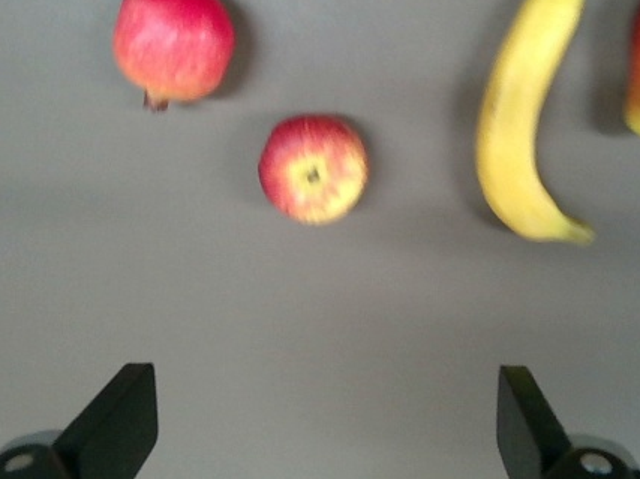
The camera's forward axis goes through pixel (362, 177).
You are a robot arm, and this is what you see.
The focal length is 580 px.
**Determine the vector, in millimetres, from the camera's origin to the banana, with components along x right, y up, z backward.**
111, 87, -373

